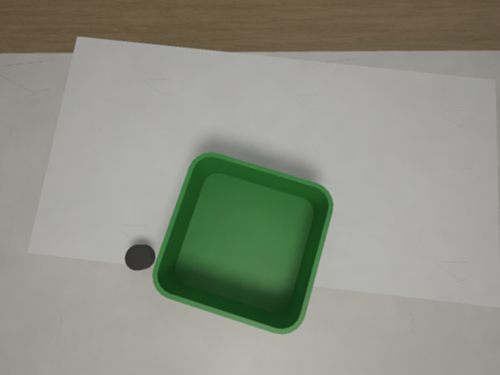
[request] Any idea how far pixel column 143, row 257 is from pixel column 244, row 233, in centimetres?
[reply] 9
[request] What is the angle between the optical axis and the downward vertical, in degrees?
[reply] 10
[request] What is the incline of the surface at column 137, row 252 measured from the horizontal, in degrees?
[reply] 0
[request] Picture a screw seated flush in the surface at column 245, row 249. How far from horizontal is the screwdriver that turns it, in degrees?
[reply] 90
